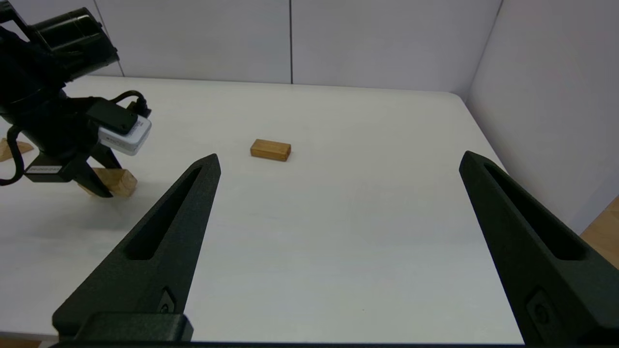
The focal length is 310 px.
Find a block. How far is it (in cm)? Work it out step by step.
Location: (272, 150)
Edge pixels: (251, 146), (290, 153)
Size in pixels = sqrt((290 - 251)^2 + (153 - 146)^2) = 40 px
Actual size ≈ 6.2 cm
Distance from the camera = focal length * actual size / size in pixels = 310 * 6.2 / 40 = 48.0 cm
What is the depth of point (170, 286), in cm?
7.8
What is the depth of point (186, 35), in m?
0.629
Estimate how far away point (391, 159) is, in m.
0.492
